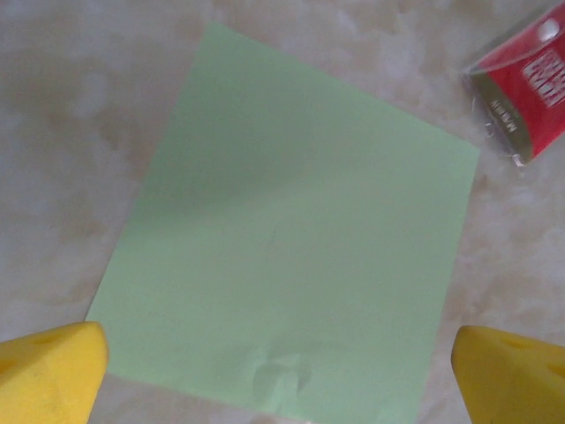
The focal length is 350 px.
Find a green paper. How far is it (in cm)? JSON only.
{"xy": [275, 283], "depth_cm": 19.4}
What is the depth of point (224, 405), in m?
0.182
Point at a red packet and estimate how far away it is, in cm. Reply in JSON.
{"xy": [516, 81], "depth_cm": 23.9}
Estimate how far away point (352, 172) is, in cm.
21.1
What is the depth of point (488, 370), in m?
0.080
